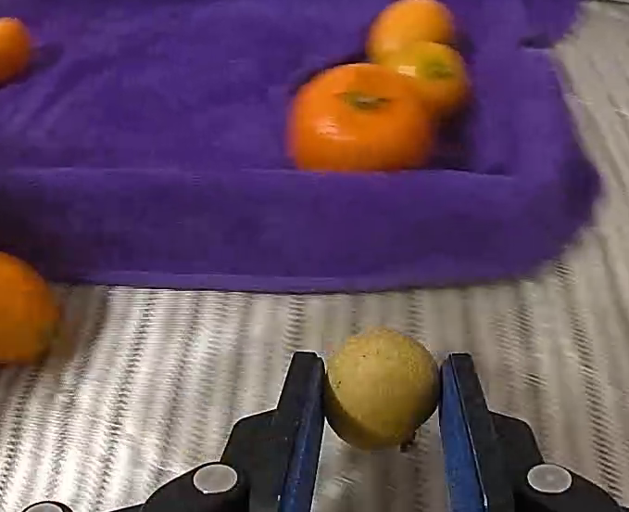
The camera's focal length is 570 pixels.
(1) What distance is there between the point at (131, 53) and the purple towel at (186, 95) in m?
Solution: 0.061
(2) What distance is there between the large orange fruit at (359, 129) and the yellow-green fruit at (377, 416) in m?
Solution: 0.081
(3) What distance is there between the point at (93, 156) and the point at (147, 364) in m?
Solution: 0.103
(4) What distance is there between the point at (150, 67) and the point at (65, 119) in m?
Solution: 0.050
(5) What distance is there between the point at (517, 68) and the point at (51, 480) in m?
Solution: 0.195
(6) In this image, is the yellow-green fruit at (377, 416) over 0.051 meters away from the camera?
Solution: yes
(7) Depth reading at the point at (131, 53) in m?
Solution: 0.272
